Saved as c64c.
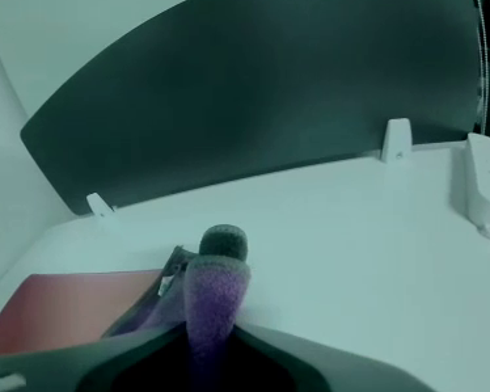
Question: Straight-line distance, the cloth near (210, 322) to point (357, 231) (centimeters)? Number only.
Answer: 17.1

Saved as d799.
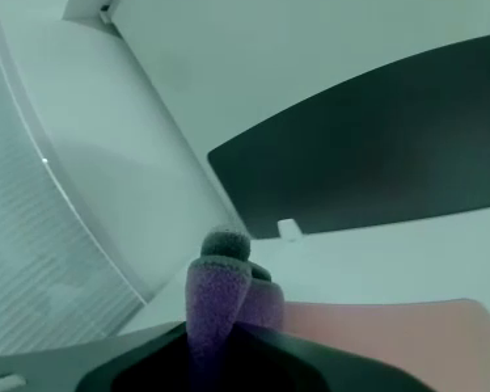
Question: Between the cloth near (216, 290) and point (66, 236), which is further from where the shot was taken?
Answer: point (66, 236)

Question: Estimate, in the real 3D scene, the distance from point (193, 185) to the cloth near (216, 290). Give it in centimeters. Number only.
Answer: 62.9

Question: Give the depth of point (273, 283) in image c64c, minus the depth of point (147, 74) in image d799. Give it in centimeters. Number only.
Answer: -43.0

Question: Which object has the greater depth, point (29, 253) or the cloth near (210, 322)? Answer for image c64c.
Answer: point (29, 253)

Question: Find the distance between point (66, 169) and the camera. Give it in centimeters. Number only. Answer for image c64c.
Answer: 30.6

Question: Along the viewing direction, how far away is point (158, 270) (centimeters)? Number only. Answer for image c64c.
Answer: 19.7

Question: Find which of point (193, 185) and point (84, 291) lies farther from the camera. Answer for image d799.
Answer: point (193, 185)

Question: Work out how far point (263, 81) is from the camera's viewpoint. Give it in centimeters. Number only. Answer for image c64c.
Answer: 23.0

